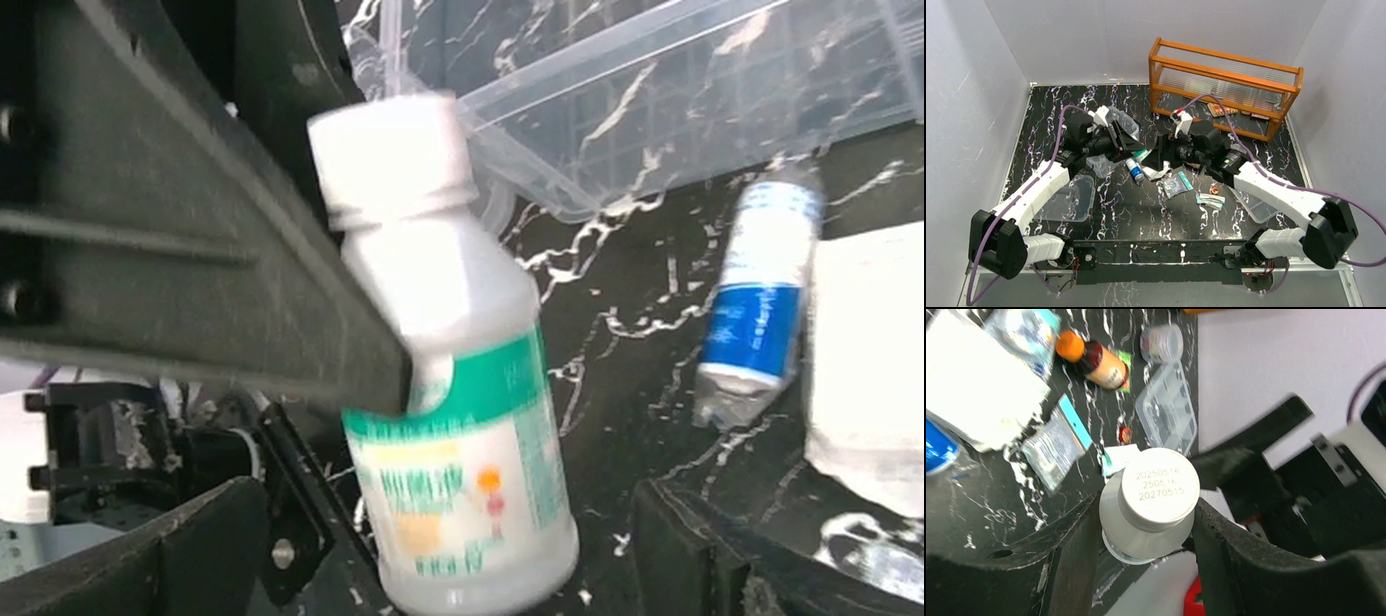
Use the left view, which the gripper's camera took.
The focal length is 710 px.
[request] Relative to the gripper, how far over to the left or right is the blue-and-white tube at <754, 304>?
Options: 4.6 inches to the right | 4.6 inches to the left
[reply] 4.6 inches to the right
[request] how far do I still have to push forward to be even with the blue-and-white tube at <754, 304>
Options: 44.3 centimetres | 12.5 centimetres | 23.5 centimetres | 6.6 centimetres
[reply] 12.5 centimetres
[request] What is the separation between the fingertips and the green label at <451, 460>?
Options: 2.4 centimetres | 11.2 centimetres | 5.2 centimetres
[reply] 2.4 centimetres
